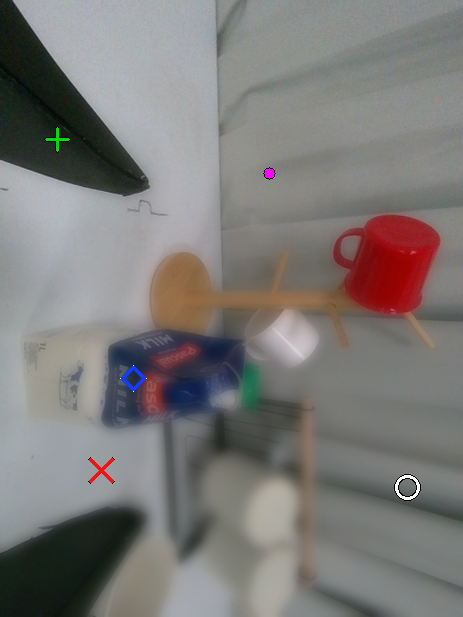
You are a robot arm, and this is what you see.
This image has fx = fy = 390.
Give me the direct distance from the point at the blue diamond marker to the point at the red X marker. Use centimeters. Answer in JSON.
{"value_cm": 21.3}
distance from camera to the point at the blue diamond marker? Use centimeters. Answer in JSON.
{"value_cm": 26.0}
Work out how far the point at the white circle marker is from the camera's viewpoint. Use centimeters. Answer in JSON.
{"value_cm": 47.4}
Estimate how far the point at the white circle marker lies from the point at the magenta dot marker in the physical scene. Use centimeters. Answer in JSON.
{"value_cm": 44.7}
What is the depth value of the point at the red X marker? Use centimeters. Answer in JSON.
{"value_cm": 41.4}
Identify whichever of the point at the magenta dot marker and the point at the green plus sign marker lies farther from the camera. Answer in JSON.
{"value": "point at the magenta dot marker"}
